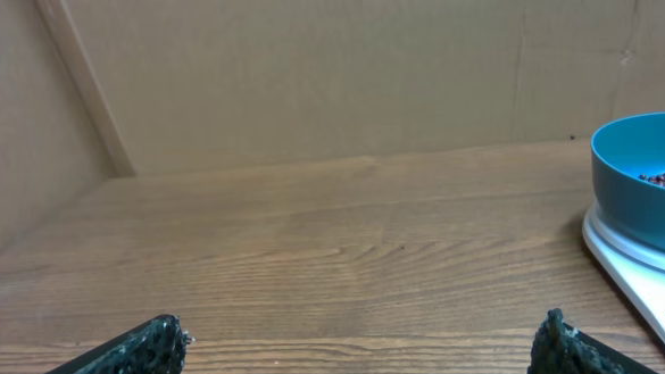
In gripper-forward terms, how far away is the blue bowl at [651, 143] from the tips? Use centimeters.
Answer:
about 28.0 cm
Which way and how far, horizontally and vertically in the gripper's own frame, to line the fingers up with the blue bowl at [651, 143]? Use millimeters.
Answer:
right: 284 mm, down: 32 mm
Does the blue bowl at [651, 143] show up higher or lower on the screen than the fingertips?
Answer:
higher
